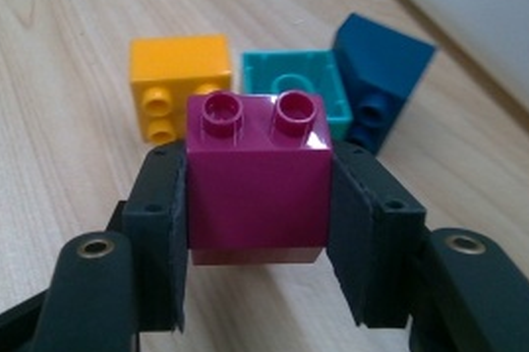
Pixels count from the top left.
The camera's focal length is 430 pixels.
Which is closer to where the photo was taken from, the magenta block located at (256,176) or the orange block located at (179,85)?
magenta block
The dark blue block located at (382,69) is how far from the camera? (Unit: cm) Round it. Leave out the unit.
13
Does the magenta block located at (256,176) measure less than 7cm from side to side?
Yes.
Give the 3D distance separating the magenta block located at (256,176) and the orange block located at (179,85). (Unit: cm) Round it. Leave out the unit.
6
